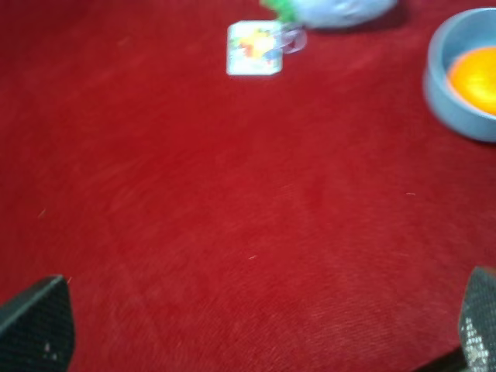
### right shift needed to reach the bowl located at <443, 96>?
yes

### What is the distance between the camera and the bowl located at <443, 96>? No need to be exact.
about 412 millimetres

### Along the viewing direction, how far away is the fruit located at <474, 80>? No need to be exact.
about 396 millimetres

### Find the left/right offset of the fruit located at <474, 80> relative to the tips of the gripper. No need to be exact.
184 millimetres right

